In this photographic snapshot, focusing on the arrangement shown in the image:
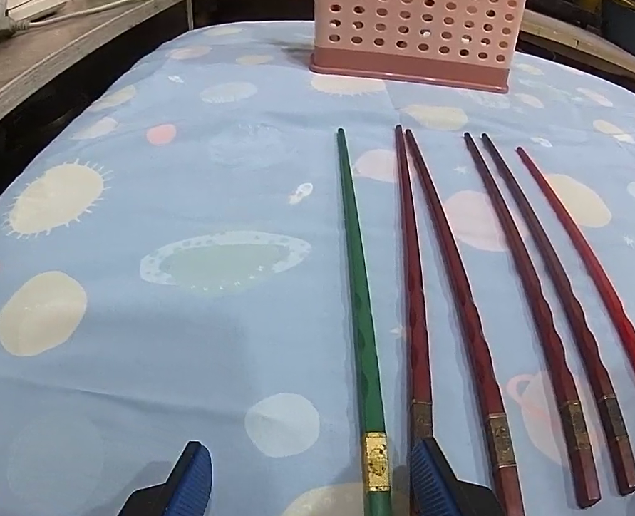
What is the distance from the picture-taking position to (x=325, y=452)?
0.130 m

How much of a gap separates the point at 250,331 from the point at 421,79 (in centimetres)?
29.6

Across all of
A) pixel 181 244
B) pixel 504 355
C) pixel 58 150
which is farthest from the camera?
pixel 58 150

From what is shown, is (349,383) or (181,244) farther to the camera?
(181,244)

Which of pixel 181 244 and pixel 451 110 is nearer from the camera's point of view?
pixel 181 244

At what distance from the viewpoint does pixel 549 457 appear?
5.02 inches

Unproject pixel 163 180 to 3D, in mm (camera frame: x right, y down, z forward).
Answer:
(-86, -46, 236)

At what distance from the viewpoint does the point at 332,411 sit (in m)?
0.140

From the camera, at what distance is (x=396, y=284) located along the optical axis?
18.4 centimetres

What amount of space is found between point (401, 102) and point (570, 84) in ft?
0.934

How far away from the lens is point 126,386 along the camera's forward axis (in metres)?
0.143

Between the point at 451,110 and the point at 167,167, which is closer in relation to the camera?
the point at 167,167

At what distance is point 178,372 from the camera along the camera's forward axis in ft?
0.488

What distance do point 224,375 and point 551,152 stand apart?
278 mm

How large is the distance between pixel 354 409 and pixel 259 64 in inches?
13.24

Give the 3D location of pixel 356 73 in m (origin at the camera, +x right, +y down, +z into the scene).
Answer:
(0.034, -0.163, 0.362)

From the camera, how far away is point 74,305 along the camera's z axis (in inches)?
6.67

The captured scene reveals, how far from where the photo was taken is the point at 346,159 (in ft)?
0.823

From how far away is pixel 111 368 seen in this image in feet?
0.486

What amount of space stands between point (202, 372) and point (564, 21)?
3.182 ft

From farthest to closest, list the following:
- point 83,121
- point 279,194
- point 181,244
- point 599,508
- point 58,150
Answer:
1. point 83,121
2. point 58,150
3. point 279,194
4. point 181,244
5. point 599,508

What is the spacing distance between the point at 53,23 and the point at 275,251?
15.95 inches

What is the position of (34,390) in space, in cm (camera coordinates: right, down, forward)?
(-11.0, 4.7, 13.8)
